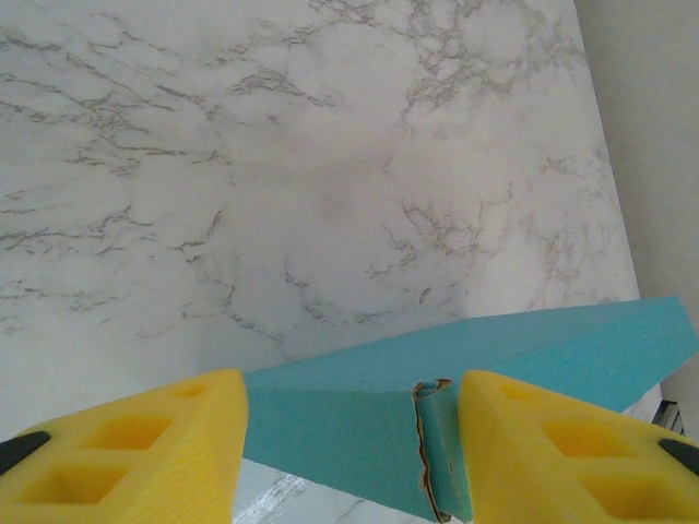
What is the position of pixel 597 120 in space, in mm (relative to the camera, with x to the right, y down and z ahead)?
(317, -177, 537)

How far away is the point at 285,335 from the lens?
216 mm

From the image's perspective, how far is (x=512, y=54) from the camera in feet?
1.335

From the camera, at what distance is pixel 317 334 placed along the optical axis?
0.750 ft

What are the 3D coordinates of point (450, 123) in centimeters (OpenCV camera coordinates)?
(7.9, -10.5, 32.8)

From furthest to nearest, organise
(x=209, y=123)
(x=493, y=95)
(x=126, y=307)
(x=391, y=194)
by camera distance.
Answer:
(x=493, y=95) → (x=391, y=194) → (x=209, y=123) → (x=126, y=307)

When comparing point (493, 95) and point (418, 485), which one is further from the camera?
point (493, 95)

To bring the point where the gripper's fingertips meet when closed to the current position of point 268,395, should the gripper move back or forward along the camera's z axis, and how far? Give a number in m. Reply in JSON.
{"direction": "forward", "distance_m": 0.054}

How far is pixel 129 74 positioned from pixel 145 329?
108 millimetres

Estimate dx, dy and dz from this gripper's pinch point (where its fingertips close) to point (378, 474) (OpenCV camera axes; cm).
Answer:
(0.7, 2.4, 1.2)

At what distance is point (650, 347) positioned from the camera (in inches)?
6.99

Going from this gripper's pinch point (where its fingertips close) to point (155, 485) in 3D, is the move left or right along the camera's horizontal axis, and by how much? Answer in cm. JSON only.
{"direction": "left", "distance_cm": 2.6}

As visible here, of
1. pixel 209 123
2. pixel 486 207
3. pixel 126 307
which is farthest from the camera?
pixel 486 207

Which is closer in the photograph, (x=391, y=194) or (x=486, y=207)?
(x=391, y=194)

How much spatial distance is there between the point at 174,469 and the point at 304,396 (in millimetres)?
74

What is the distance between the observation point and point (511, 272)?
1.191 feet

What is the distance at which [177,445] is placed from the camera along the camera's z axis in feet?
0.204

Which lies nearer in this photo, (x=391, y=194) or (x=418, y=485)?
(x=418, y=485)

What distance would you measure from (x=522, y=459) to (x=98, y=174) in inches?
6.96

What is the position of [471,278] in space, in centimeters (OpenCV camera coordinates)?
(9.3, 1.4, 32.4)

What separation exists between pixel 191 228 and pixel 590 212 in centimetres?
46.0

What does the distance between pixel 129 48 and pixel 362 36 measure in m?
0.149

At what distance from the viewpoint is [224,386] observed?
0.269ft

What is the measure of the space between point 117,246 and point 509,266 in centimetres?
29.8

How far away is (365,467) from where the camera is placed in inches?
4.36

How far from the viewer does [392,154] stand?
0.282m

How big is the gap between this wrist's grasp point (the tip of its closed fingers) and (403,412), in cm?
1.4
